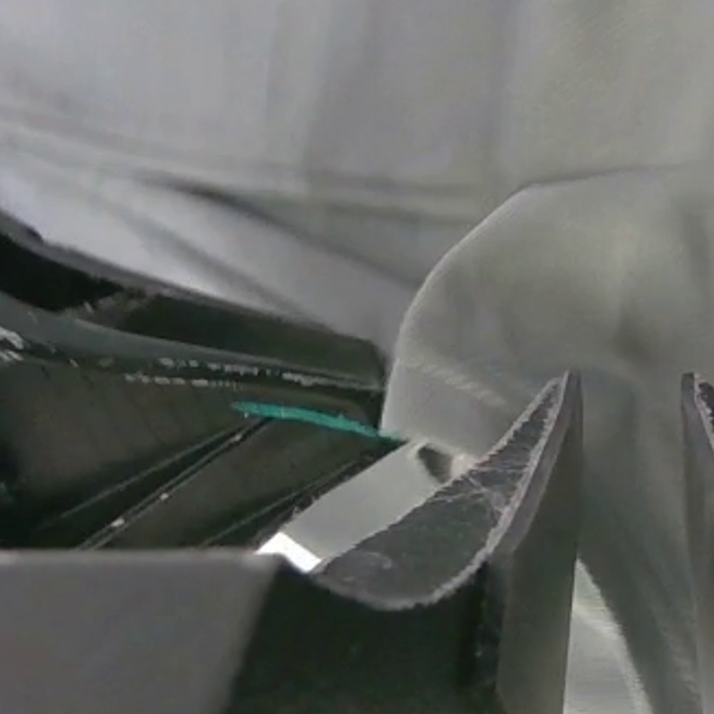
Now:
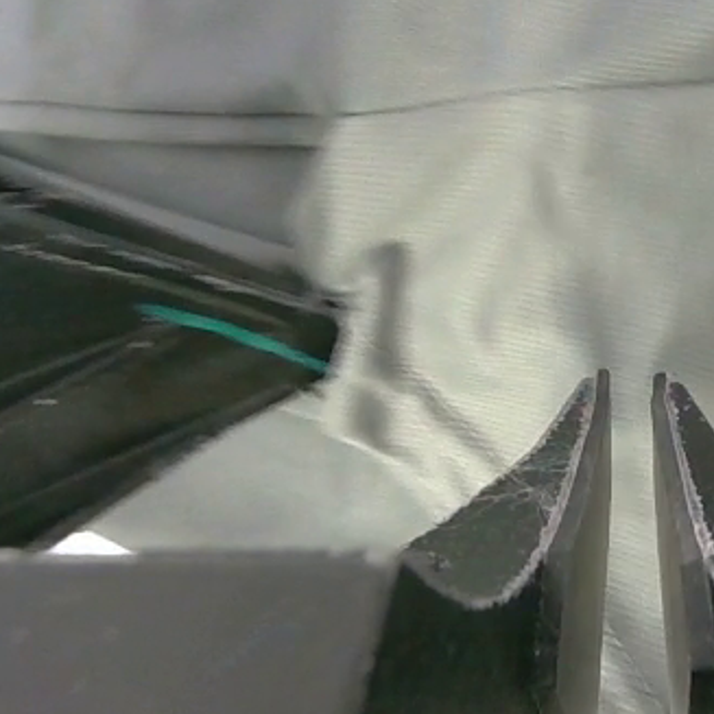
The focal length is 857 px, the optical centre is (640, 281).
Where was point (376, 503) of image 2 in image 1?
hidden
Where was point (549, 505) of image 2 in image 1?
on the gripper
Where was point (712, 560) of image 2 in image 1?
on the gripper
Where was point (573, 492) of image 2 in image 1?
on the gripper
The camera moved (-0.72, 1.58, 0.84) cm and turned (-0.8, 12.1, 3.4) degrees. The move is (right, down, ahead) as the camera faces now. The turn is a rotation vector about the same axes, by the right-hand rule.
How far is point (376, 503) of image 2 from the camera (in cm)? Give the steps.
In image 1: hidden, so can't triangulate
Depth by eye ≈ 20.3 cm
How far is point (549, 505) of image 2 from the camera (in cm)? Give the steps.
In image 1: it moves with the camera, so can't triangulate
Depth by eye ≈ 9.7 cm
